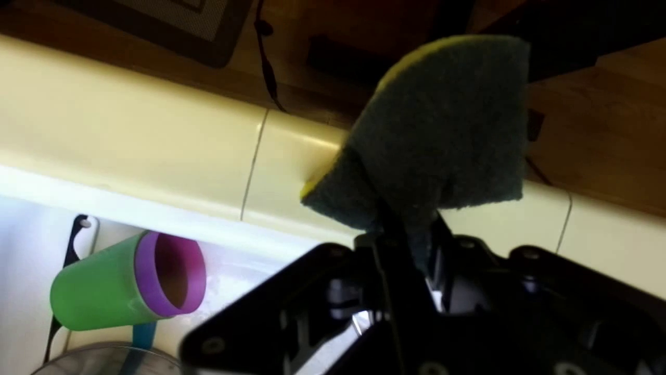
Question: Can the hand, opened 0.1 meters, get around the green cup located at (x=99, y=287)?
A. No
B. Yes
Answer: B. Yes

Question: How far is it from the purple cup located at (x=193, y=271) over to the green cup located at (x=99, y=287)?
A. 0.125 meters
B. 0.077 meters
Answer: B. 0.077 meters

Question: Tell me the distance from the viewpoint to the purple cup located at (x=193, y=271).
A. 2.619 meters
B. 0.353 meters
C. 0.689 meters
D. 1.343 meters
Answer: B. 0.353 meters

